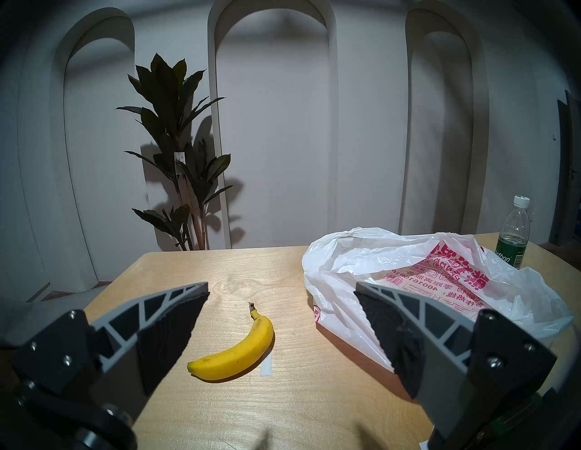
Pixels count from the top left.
what's the real distance pixel <474, 76> to pixel <132, 117>
1) 0.87 m
2) 2.81 m
3) 1.56 m
4) 5.04 m
2)
What is the depth value of pixel <441, 134>?
1) 1.66 m
2) 1.04 m
1)
Which is at a greater distance from the camera, pixel <312, 262> or pixel <501, 166>?
1) pixel <312, 262>
2) pixel <501, 166>
2)
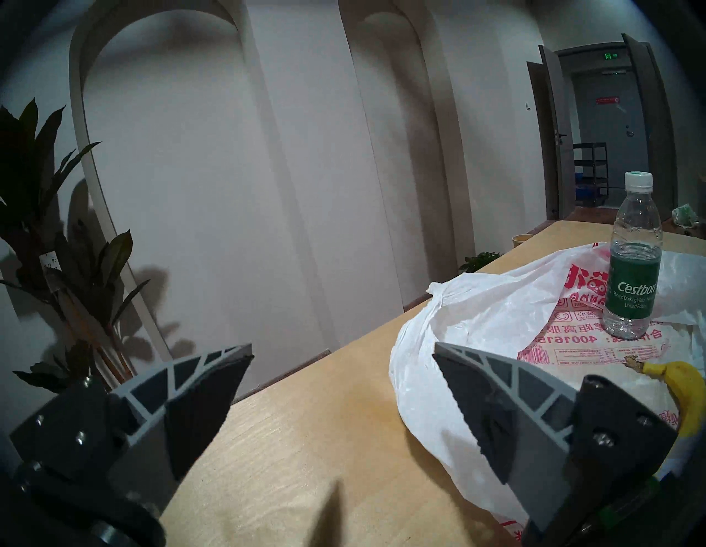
what's the real distance pixel <420, 95> to pixel <186, 329>
1) 3.89 m
2) 2.13 m
3) 1.16 m
2)
What is the depth value of pixel <417, 177>?
1) 1.90 m
2) 1.13 m
1)
Which is at a greater distance from the camera, pixel <389, 90> or pixel <186, 329>?
1) pixel <186, 329>
2) pixel <389, 90>
2)
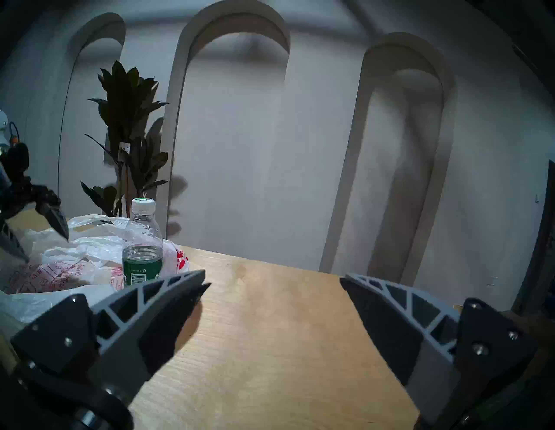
what's the real distance pixel <137, 177> to pixel <368, 385>
1) 1.15 m
2) 1.65 m
2)
What is the depth value of pixel <109, 119>?
1) 2.24 m
2) 1.18 m
2)
Which is at a greater distance from the camera, pixel <368, 385> or pixel <239, 6>?
1) pixel <368, 385>
2) pixel <239, 6>
2)
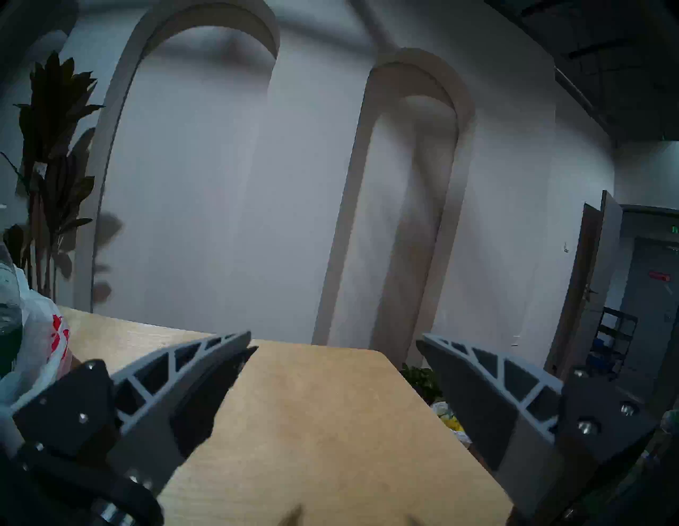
what's the real distance pixel <342, 253> to pixel <300, 220>
1) 0.09 m
2) 0.89 m
3) 0.19 m
4) 0.41 m
4)
What is the depth value of pixel <441, 295>?
1) 0.23 m
2) 0.45 m
3) 1.70 m
4) 0.88 m
3)
Which is at a greater distance from the camera, pixel <551, 310> or pixel <417, 211>?
1) pixel <417, 211>
2) pixel <551, 310>
2)
